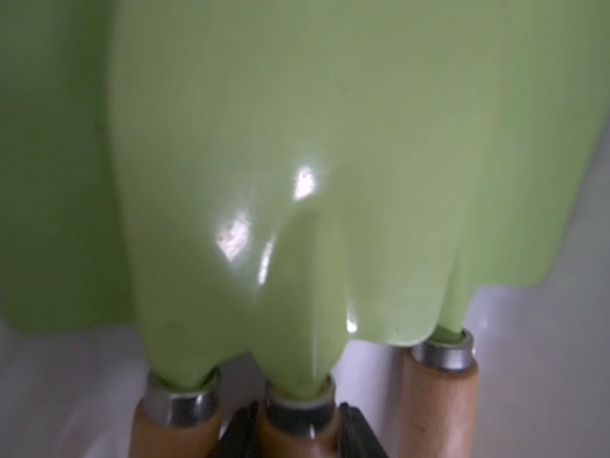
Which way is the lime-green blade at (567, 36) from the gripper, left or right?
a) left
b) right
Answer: b) right
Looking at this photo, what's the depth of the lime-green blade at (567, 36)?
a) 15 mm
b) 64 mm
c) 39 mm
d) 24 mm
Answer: b) 64 mm
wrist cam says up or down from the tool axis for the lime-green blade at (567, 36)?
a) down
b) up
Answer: b) up
